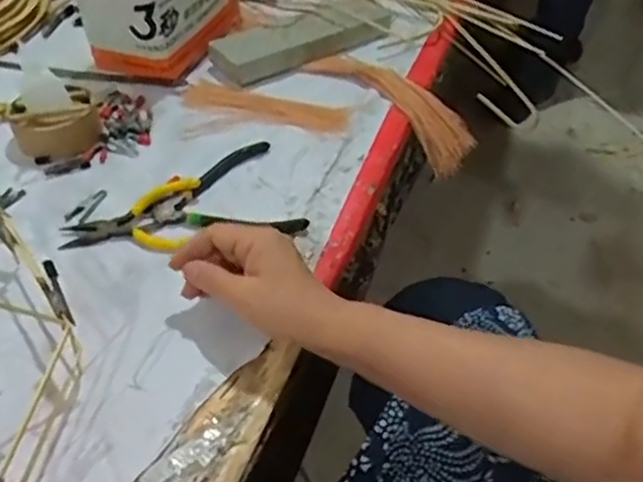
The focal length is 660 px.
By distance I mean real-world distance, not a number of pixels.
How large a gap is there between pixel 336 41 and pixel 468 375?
45.0 cm

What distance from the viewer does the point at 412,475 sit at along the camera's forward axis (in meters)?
0.52

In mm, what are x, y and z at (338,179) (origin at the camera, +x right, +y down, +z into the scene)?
(16, -58, 619)

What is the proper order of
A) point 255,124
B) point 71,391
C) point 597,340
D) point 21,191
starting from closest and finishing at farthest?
point 71,391, point 21,191, point 255,124, point 597,340

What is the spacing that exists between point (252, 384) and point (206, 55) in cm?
43.8

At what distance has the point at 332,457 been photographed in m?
1.14

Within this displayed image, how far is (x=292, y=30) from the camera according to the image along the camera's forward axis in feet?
2.46

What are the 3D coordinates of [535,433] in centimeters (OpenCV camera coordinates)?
(13.4, 12.0, 41.1)

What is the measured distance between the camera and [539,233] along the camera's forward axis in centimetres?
160.6

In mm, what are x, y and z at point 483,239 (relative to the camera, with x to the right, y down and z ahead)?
(386, -3, 1575)

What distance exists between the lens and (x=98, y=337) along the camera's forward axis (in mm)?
496

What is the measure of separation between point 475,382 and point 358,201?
0.750 feet

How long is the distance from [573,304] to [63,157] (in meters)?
1.12

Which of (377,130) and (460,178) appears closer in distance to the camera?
(377,130)

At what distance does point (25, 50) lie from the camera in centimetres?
78.3

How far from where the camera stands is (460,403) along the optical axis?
0.43m

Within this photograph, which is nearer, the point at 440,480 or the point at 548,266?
the point at 440,480

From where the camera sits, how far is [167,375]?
471mm

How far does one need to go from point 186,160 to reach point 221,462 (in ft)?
1.04

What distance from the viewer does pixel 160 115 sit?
0.69 meters

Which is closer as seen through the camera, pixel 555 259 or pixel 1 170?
pixel 1 170

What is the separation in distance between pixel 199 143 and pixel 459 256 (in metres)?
1.01

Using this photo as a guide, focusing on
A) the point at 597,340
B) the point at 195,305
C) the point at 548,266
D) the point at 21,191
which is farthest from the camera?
the point at 548,266
